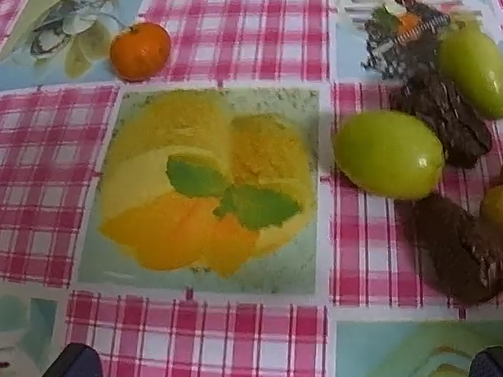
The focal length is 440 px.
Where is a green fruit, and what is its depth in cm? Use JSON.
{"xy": [383, 150], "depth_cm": 18.3}
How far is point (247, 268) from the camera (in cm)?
19.6
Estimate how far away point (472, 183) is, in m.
0.210
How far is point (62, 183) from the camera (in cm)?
21.8
